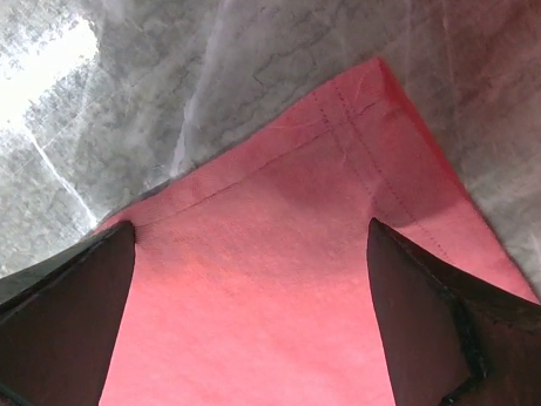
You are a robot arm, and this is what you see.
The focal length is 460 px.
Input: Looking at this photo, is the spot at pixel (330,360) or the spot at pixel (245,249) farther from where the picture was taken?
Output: spot at pixel (330,360)
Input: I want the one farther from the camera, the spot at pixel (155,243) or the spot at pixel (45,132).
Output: spot at pixel (155,243)
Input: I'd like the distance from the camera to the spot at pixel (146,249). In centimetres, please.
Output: 15.7
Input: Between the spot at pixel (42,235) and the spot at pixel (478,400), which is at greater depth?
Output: spot at pixel (42,235)
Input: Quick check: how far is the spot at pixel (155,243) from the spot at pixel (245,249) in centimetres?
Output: 3.1
